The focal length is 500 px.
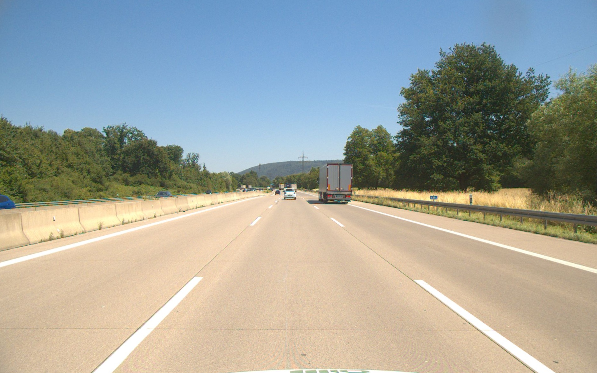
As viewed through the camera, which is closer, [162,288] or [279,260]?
[162,288]

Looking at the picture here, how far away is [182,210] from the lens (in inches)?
1214

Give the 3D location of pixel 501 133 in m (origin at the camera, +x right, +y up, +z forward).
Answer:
(24.75, 6.00, 62.70)

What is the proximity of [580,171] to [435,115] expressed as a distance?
1454 inches

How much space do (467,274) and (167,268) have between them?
5530 millimetres

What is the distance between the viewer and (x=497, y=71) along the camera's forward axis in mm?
63574

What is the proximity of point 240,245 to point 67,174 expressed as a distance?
72.3 metres

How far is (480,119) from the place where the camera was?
200ft

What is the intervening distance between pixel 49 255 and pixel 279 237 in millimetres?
6651

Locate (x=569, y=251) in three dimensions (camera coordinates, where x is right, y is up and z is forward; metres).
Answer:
(6.65, -1.63, 12.54)

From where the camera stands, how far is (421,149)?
2417 inches

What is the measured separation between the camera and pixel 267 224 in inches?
829

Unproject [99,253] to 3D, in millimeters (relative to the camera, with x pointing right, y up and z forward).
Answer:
(-4632, -1525, 11400)

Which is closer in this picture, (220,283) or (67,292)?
(67,292)

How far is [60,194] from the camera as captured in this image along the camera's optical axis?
2549 inches

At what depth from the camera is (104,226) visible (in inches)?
710

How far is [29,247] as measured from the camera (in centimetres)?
1261

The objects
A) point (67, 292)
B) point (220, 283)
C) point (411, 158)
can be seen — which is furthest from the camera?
point (411, 158)

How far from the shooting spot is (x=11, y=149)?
58509 millimetres

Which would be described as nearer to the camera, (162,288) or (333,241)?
(162,288)

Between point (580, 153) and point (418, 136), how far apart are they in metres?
35.8

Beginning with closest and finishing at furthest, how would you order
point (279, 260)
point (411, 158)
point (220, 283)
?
point (220, 283), point (279, 260), point (411, 158)

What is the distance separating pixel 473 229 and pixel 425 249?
7566 mm
